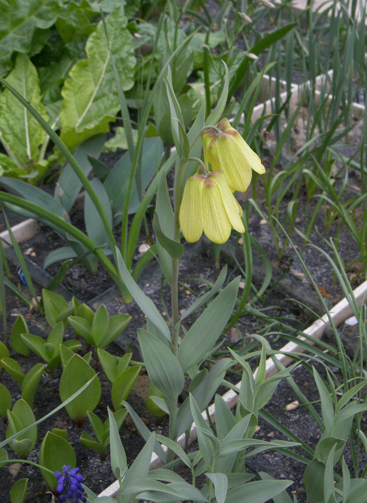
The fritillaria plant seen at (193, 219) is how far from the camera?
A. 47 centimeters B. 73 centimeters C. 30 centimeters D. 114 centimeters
A
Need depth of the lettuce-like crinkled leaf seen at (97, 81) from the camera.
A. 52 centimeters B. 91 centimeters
B
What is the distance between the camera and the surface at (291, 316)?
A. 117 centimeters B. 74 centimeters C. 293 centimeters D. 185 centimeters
B
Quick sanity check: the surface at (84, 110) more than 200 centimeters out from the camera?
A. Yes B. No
B
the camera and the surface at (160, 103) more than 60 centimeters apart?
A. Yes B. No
A
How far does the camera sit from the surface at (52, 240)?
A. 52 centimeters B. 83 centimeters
B
